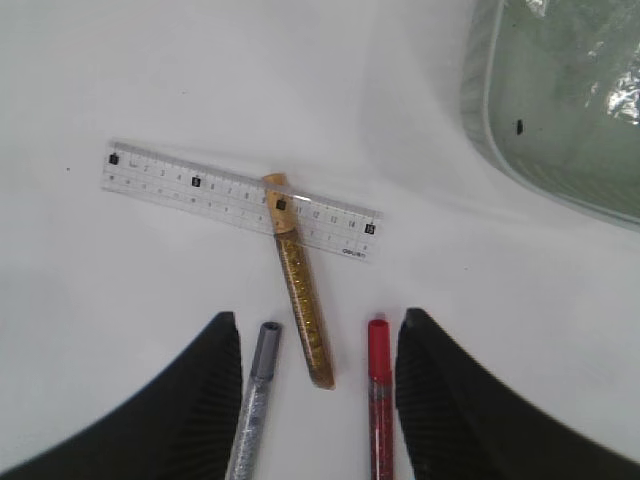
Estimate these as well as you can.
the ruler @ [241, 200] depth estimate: 278 mm.
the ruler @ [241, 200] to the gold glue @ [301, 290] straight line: 61 mm.
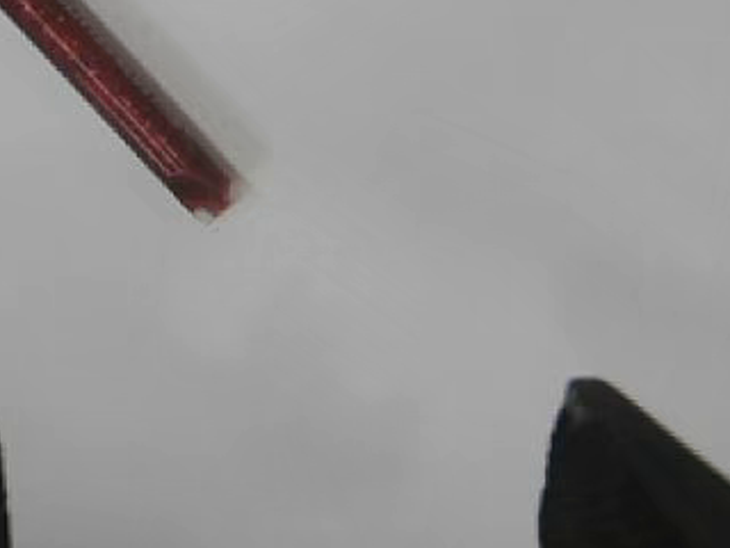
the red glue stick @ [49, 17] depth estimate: 271 mm.
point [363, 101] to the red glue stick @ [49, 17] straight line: 82 mm.
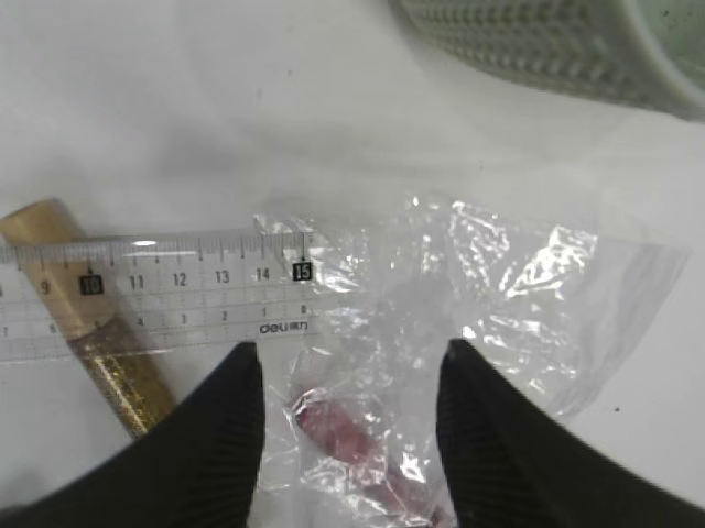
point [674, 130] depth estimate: 194 mm.
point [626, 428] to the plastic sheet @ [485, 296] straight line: 104 mm.
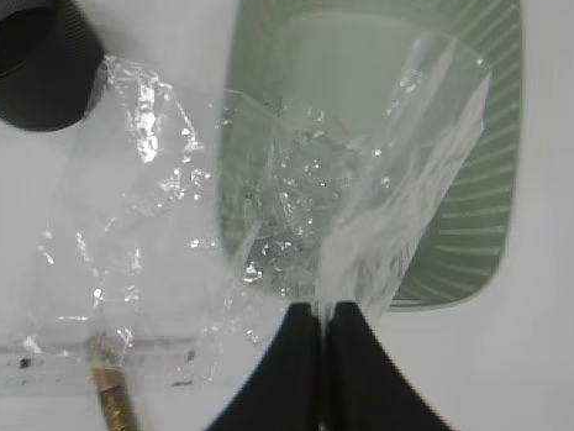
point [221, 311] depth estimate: 386 mm.
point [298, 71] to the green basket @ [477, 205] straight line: 148 mm.
